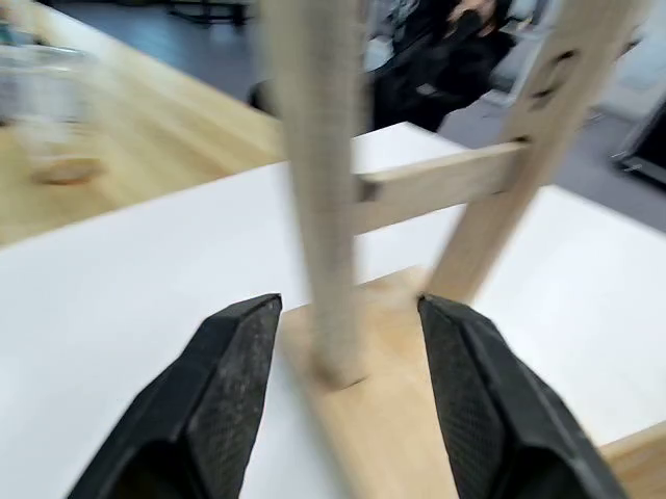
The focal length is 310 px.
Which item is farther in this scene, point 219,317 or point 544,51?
point 544,51

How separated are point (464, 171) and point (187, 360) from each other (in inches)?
5.33

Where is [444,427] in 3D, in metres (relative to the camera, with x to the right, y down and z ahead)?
(0.025, 0.038, 0.077)

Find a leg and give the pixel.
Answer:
(317,208)

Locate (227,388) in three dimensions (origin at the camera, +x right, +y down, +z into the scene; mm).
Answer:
(-23, 23, 63)

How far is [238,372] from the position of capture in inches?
2.69

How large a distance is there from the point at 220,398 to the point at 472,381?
49 millimetres

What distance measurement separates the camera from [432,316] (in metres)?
0.087

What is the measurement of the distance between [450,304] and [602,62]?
12.2cm

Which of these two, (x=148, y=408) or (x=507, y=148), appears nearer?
(x=148, y=408)

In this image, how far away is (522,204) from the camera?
16.6cm

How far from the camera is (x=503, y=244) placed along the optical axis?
18.7cm

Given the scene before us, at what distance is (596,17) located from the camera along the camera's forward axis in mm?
116

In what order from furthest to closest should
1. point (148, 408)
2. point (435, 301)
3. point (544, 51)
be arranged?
point (544, 51) → point (435, 301) → point (148, 408)

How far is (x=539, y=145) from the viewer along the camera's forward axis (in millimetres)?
150

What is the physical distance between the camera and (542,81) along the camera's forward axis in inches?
5.49

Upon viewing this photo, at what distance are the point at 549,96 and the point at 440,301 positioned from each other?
0.119 m

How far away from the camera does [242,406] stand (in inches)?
2.78
